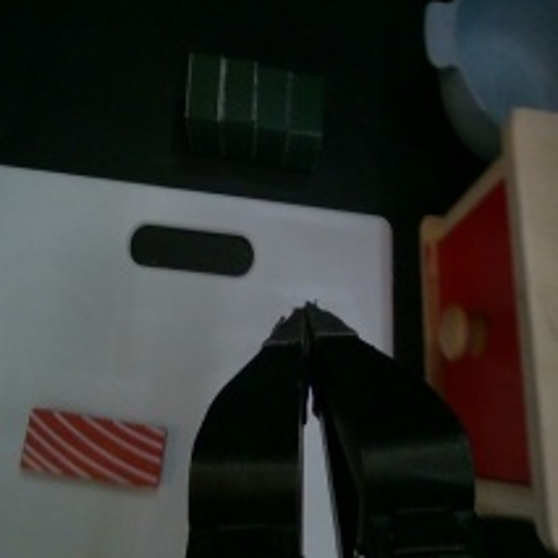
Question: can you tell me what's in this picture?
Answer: a black gripper is over a white cutting board with a striped orange-red piece on it, with a dark green block behind it and a wooden box with a red front and something bluish off to the right.

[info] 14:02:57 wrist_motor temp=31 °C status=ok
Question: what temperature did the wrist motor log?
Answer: 31 °c

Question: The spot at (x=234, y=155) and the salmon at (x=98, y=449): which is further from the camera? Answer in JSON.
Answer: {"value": "spot at (x=234, y=155)"}

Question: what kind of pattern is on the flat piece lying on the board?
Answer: it has pale curved stripes running across it.

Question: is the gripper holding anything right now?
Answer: no, it doesn't look like it's holding anything.

